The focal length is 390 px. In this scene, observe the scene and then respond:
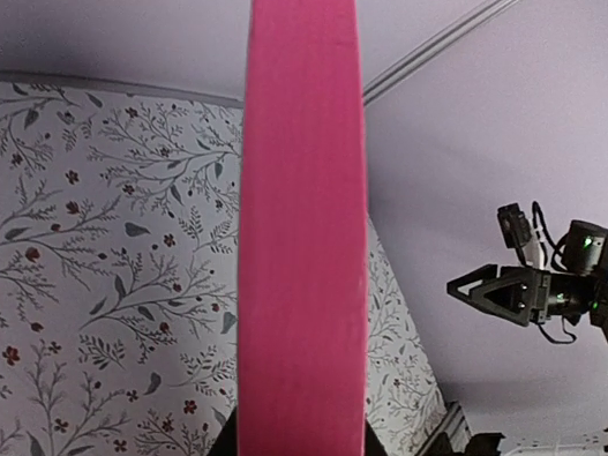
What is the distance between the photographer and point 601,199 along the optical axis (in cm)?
59.4

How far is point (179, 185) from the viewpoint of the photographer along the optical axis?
51.2 centimetres

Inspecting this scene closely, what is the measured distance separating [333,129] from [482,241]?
2.560ft

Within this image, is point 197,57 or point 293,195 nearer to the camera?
point 293,195

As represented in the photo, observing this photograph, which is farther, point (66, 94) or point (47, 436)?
point (66, 94)

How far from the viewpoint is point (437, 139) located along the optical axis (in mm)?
795

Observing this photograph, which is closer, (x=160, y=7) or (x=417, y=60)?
(x=160, y=7)

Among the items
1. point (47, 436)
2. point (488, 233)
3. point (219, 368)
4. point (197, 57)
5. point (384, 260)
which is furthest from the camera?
point (384, 260)

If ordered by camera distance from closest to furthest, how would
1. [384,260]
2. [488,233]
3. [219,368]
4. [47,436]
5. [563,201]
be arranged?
1. [47,436]
2. [219,368]
3. [563,201]
4. [488,233]
5. [384,260]

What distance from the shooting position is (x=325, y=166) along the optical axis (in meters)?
0.062

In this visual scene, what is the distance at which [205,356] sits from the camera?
434 mm

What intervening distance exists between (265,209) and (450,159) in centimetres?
80.0

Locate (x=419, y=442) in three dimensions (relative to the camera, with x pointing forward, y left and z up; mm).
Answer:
(644, -218, -403)

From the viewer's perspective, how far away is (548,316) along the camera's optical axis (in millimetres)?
425

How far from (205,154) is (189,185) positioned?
0.071 meters

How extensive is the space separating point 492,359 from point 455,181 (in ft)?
1.278

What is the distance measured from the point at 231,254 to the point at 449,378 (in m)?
0.597

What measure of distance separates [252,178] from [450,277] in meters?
0.815

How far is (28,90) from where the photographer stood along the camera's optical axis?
0.387m

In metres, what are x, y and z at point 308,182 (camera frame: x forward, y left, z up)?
(0.061, -0.001, 0.007)

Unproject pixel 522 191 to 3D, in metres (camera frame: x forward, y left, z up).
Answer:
(0.695, -0.431, 0.071)

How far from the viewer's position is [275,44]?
64mm

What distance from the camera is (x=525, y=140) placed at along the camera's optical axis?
0.678 metres
